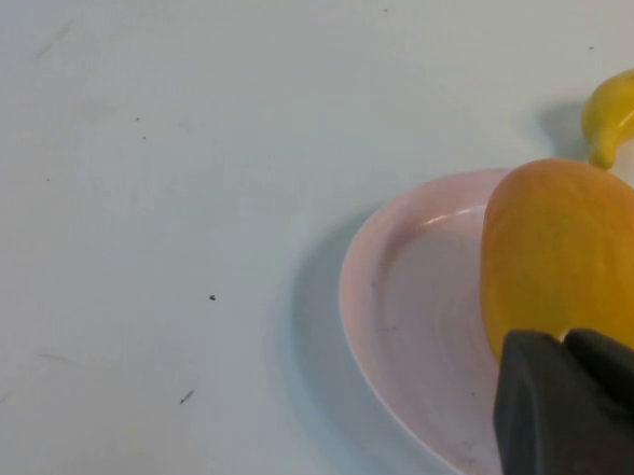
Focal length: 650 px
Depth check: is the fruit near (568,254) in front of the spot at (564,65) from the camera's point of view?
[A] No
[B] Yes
[B]
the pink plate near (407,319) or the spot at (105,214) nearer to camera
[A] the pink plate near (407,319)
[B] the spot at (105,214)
[A]
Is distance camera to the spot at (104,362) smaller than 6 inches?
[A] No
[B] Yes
[A]
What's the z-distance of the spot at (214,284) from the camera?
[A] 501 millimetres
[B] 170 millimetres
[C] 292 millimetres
[C]
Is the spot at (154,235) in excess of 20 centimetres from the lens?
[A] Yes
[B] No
[A]
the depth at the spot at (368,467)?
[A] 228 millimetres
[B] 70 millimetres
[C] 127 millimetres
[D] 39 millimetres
[A]
